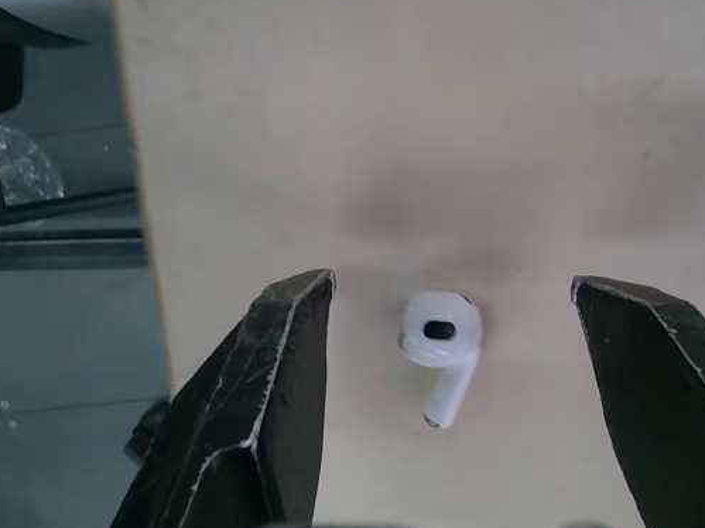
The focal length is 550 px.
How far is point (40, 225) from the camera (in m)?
0.838
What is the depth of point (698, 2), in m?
0.093
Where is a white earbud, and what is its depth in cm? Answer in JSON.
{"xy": [440, 324], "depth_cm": 10.8}
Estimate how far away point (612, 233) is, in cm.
10.3
